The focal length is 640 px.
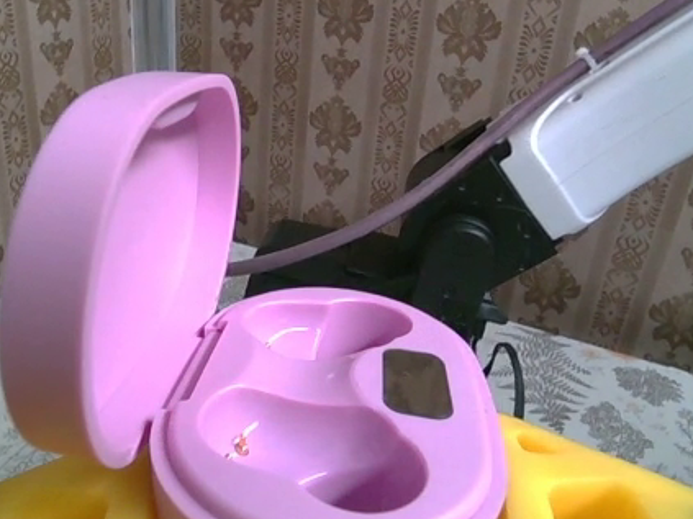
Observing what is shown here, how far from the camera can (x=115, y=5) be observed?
0.74m

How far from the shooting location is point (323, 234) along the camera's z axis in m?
0.35

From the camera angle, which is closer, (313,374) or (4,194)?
(313,374)

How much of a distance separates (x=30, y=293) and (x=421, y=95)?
688mm

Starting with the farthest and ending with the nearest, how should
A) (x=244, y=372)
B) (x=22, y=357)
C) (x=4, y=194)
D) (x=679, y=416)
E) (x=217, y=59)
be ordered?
1. (x=217, y=59)
2. (x=4, y=194)
3. (x=679, y=416)
4. (x=244, y=372)
5. (x=22, y=357)

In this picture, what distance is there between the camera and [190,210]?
0.375ft

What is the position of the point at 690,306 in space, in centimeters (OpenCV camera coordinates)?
(36.4, 5.0, 69.5)

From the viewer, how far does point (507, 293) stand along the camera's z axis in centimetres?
77.2

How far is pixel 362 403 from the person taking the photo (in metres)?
0.08

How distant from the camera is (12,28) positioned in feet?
2.04

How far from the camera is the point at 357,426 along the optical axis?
7.7 cm

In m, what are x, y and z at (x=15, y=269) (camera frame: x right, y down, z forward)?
(-0.032, 0.001, 0.060)

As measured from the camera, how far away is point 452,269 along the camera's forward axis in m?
0.30

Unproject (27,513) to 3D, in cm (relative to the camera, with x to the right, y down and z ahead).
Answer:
(-3.5, 2.8, 7.0)

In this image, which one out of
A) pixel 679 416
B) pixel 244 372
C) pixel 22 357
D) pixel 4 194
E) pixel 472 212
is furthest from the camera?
pixel 4 194

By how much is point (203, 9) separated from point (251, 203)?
0.26 metres

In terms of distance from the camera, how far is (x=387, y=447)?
0.08m

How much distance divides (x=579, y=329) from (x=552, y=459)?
0.72 meters

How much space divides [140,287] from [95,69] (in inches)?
29.20

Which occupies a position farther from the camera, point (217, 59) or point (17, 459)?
point (217, 59)

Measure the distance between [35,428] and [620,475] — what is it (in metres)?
0.07

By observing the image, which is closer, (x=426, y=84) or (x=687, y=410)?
(x=687, y=410)
